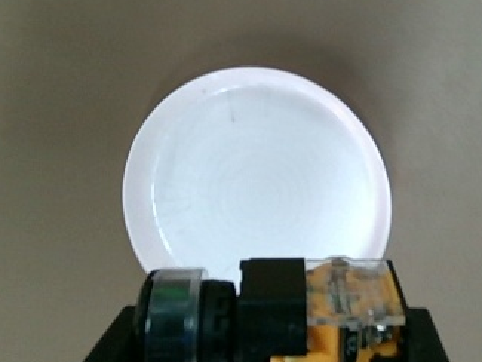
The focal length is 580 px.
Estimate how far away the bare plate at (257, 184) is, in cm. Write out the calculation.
Actual span ≈ 17.8 cm
Edge pixels: (123, 194), (377, 149)
Span in the image = sqrt((377 - 123)^2 + (194 - 149)^2) = 258 px
Depth = focal length * actual span / span in the image = 580 * 17.8 / 258 = 40.0 cm
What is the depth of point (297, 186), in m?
0.395
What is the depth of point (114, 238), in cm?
42.0
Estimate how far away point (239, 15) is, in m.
0.390
